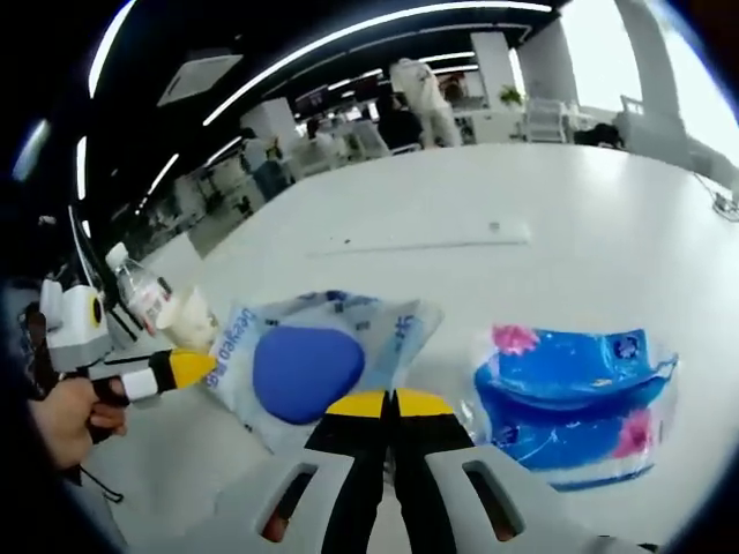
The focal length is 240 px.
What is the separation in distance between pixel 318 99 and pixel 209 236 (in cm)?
304.2

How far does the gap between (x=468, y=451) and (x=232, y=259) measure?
54.3 cm

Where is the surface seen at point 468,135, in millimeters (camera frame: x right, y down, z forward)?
(952, -1682, 2312)

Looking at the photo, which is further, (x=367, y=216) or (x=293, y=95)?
(x=293, y=95)

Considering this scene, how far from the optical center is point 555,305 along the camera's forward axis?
163 millimetres

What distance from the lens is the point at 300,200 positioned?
646mm

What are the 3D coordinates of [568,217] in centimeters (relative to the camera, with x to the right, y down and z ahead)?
(24.0, -8.5, 24.5)

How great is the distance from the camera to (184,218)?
362.1 centimetres

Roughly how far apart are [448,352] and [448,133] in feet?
8.203

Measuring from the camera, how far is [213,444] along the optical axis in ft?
0.453

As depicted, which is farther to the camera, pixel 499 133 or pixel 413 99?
pixel 499 133

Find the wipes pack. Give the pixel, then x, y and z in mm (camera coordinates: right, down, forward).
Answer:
[306, 364], at (-55, 57, 159)

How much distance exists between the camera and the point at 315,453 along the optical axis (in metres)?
0.060

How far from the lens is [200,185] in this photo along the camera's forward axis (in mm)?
3816

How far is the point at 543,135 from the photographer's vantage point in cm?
195.7

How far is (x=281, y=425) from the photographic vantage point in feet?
0.473

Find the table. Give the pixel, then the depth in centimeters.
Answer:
(485, 196), 34.4 centimeters

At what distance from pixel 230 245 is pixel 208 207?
5.152m

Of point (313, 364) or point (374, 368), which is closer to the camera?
point (374, 368)
